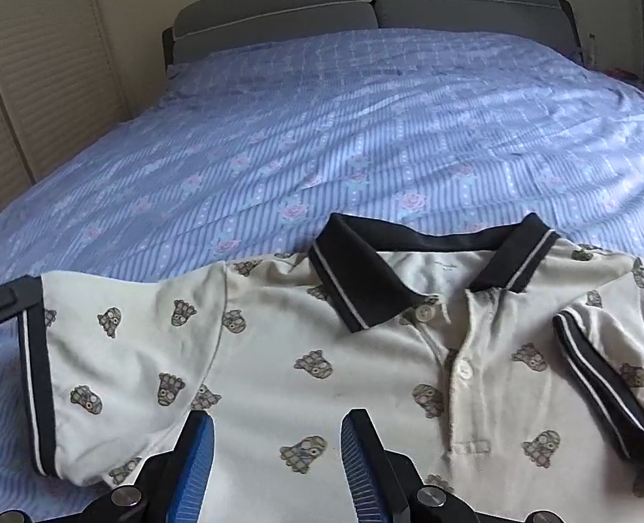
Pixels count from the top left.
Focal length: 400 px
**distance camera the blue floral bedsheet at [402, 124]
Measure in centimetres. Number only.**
51.7

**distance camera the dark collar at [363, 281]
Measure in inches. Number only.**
9.8

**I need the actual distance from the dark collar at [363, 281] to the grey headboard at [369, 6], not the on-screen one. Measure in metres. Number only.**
1.651

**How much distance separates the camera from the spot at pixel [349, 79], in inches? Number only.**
35.5

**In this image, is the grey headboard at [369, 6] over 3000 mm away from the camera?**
Nope.

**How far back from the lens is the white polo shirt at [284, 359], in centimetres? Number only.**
22.7

